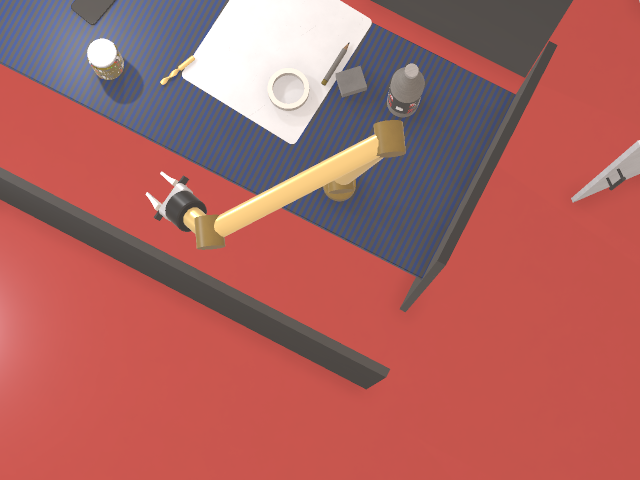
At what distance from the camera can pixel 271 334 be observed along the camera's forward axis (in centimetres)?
367.6

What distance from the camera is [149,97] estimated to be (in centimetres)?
331.9

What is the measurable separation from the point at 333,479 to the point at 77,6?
1.533 m

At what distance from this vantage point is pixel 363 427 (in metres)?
3.990

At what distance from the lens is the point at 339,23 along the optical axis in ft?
10.976

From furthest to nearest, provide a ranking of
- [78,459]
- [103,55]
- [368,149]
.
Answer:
1. [78,459]
2. [103,55]
3. [368,149]

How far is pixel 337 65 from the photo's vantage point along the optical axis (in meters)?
3.322

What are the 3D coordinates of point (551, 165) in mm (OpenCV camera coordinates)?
(685, -220, 4094)

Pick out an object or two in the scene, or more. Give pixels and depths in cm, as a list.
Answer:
- bottle (405, 91): 310.8 cm
- jar (105, 59): 320.9 cm

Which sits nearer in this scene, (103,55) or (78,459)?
(103,55)

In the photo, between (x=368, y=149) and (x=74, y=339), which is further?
(x=74, y=339)

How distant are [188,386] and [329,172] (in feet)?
4.530

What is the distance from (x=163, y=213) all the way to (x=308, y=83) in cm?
55.5

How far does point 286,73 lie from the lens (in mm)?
3310

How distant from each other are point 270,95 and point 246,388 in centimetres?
105.1

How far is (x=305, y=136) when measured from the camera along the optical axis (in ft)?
10.855

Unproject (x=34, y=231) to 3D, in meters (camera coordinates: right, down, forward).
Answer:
(-0.837, -0.025, 4.058)

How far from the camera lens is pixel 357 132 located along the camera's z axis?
3311 mm
